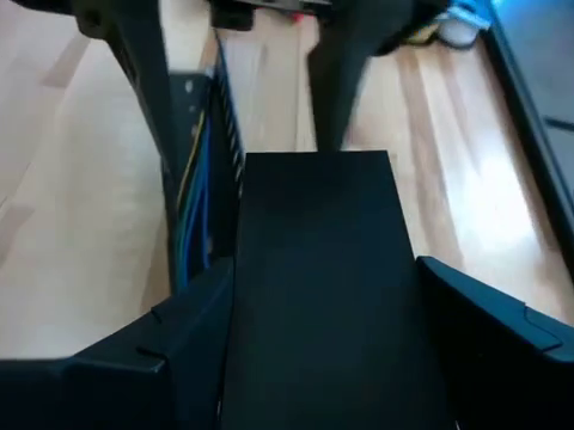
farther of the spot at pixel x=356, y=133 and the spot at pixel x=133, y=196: The spot at pixel x=356, y=133.
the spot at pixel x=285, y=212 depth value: 11.3cm.
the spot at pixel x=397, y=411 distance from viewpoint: 8.2cm.
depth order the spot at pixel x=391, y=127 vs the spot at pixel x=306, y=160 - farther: The spot at pixel x=391, y=127.
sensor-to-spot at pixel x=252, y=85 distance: 35.7cm.
